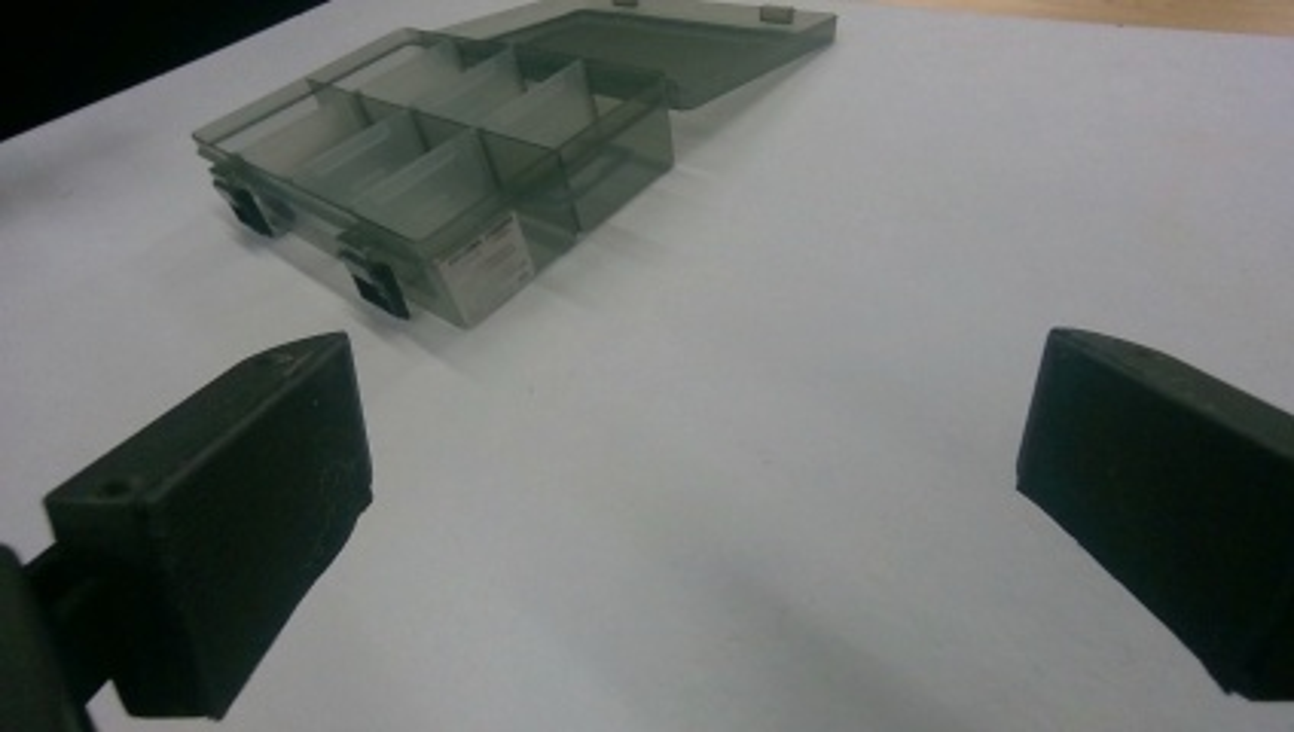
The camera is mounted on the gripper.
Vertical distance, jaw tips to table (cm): 6.8
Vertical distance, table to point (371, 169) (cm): 2.7
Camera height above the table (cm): 15.5
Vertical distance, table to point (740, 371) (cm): 0.0
